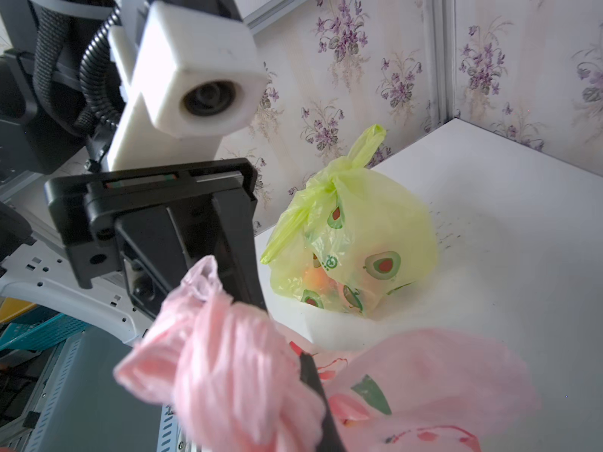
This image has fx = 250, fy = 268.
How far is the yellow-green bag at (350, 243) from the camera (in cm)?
35.5
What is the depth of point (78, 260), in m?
0.125
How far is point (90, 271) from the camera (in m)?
0.133
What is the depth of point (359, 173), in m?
0.368
